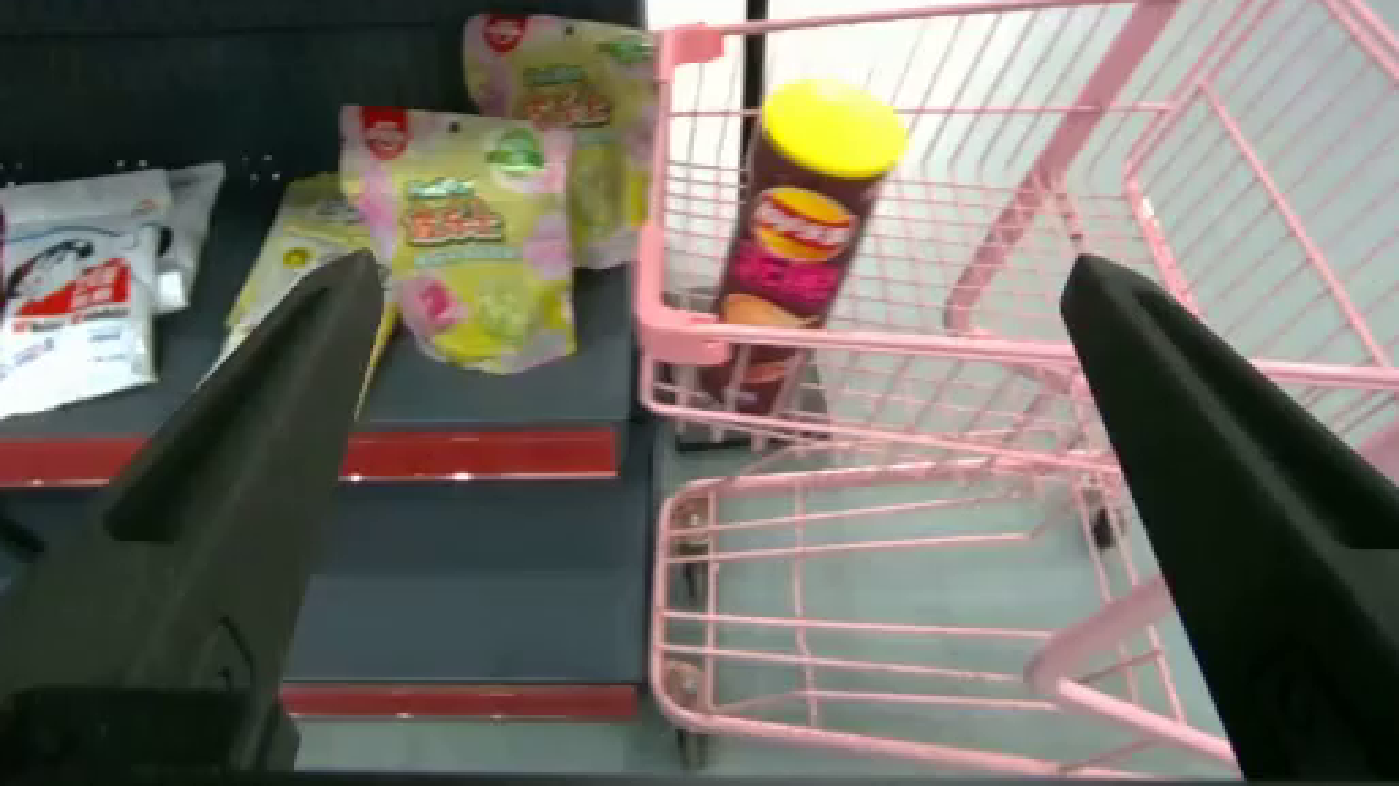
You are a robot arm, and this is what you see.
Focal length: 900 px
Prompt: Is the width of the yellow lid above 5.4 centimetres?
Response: Yes

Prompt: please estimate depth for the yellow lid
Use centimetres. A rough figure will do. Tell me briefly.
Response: 43 centimetres from the camera.

